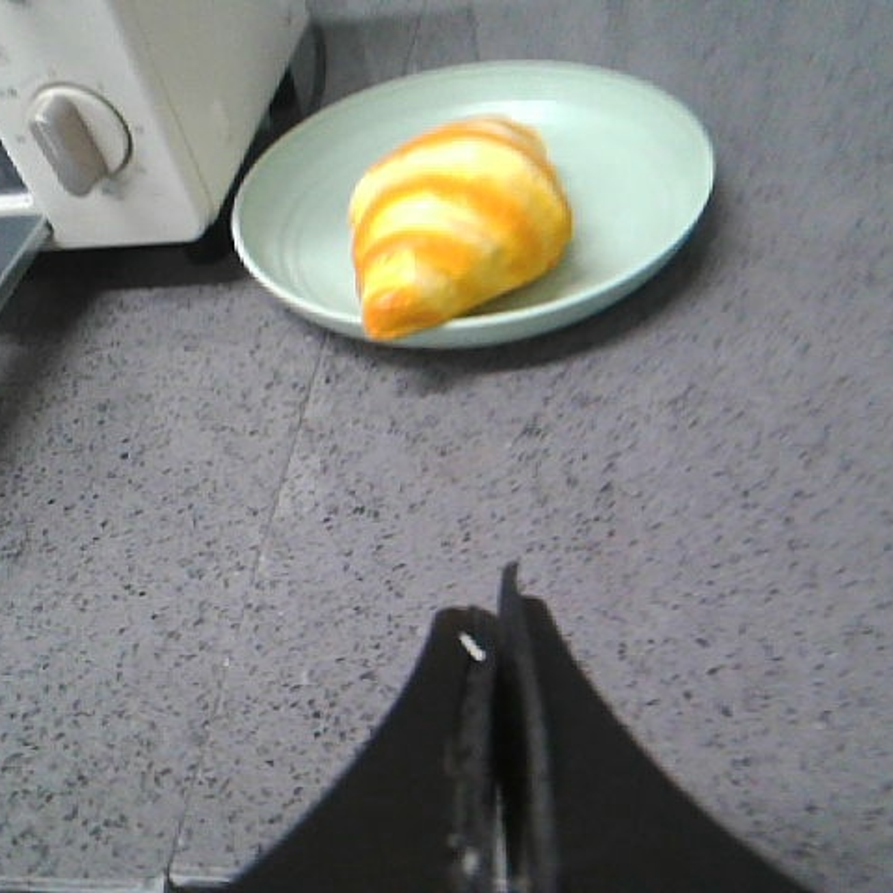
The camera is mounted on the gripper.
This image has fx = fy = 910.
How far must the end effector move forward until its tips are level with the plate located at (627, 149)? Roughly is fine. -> The forward distance from the fingertips along the gripper's axis to the plate located at (627, 149) is 32 cm.
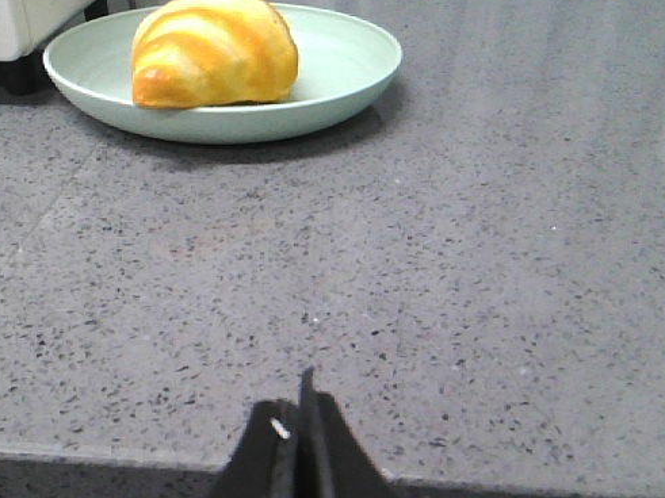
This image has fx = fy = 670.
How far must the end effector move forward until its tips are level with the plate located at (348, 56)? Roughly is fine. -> The forward distance from the fingertips along the gripper's axis to the plate located at (348, 56) is 33 cm.
